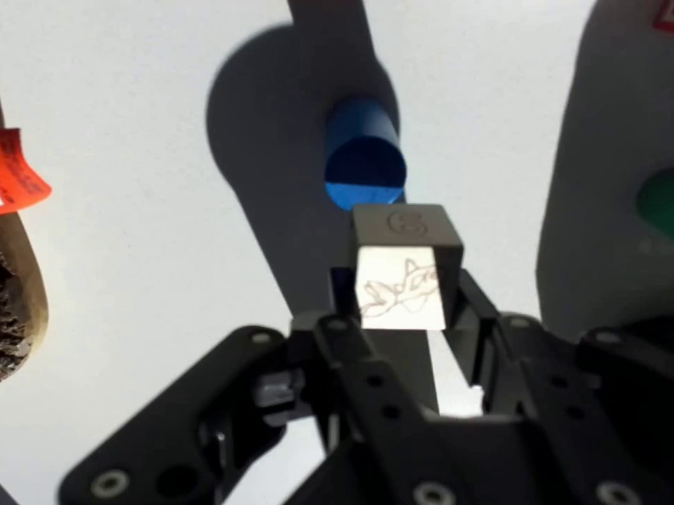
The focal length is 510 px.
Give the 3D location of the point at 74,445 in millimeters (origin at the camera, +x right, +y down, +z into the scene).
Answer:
(-179, 131, 339)

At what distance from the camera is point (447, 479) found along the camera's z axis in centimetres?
7.2

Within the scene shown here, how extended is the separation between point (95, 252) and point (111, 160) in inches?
2.14

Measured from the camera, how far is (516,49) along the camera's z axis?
8.72 inches

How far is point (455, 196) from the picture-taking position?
0.254 m

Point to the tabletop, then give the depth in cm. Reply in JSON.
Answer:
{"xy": [145, 231], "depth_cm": 25.9}

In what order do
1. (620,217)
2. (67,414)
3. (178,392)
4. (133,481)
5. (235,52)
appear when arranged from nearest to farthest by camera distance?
(133,481)
(178,392)
(235,52)
(620,217)
(67,414)

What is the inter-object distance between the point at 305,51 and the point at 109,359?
0.211 m

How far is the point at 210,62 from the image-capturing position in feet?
0.718

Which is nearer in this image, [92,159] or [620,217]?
[92,159]

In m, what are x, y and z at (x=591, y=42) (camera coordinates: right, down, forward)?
(0.105, -0.087, 0.221)

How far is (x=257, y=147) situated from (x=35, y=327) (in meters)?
0.128

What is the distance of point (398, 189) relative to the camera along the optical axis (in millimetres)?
184

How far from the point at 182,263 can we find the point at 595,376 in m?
0.206

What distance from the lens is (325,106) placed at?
23.0 centimetres

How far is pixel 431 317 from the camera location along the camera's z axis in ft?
0.514

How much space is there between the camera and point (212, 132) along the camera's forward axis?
0.769 ft

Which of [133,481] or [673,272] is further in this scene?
[673,272]
